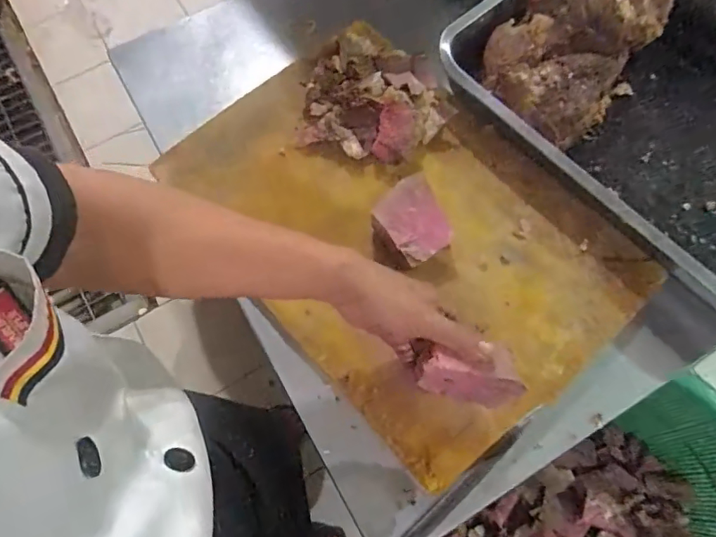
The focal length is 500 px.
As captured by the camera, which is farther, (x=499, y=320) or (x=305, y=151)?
(x=305, y=151)

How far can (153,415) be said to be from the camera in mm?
346

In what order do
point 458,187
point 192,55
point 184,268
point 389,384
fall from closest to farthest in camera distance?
point 184,268 → point 389,384 → point 458,187 → point 192,55

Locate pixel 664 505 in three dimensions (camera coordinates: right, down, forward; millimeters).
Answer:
(440, 340, 724)

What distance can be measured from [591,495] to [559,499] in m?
0.047

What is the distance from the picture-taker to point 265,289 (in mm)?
391

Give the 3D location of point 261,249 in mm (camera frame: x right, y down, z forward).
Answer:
(-71, -14, 372)

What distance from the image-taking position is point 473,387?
402mm

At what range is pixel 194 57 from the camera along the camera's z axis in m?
0.654

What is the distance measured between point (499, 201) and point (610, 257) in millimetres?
126

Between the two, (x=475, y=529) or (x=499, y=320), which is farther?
(x=475, y=529)

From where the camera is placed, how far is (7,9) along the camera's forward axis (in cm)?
176.3

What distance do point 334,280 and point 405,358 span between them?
117mm

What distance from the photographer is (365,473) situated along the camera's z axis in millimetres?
468

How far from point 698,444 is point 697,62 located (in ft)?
1.622

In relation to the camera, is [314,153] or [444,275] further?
[314,153]

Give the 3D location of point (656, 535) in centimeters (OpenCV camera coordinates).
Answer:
(41.9, 37.4, 70.6)

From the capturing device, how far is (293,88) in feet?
1.955

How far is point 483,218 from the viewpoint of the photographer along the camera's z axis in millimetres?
536

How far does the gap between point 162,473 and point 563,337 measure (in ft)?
1.215

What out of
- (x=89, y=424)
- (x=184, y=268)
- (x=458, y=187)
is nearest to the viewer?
(x=89, y=424)

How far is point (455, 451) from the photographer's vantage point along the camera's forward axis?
463 millimetres

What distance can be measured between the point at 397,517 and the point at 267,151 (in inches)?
15.86
